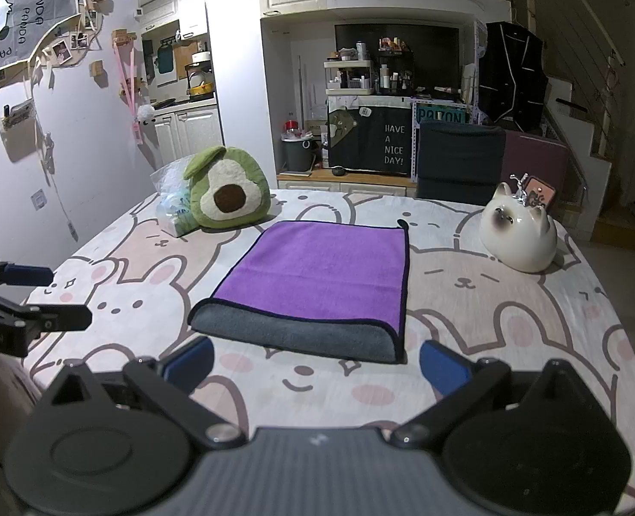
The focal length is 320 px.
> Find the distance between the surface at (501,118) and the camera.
Roughly 1.679 meters.
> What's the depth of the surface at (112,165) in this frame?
1.048 meters or so.
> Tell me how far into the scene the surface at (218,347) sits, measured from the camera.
It's roughly 0.406 meters from the lens.
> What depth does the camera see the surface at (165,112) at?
Roughly 2.388 meters from the viewpoint.
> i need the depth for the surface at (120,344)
It's about 0.413 meters away.
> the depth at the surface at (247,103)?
That's 2.169 meters.
